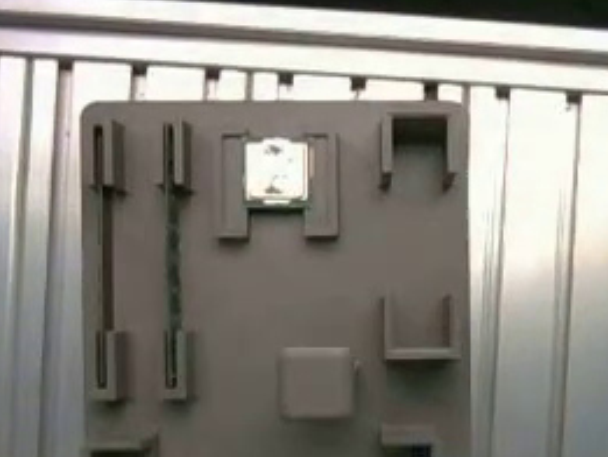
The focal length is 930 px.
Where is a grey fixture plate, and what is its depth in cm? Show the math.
Position in the image: (276, 269)
Opposite edges: (85, 304), (467, 304)
Apparent span = 467 - 85 = 382 px
True span ≈ 20.2 cm
Depth = focal length × true span / apparent span = 930 × 20.2 / 382 = 49.2 cm
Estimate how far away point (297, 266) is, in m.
0.50
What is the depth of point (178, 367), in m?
0.48
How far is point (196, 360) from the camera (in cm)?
49.4
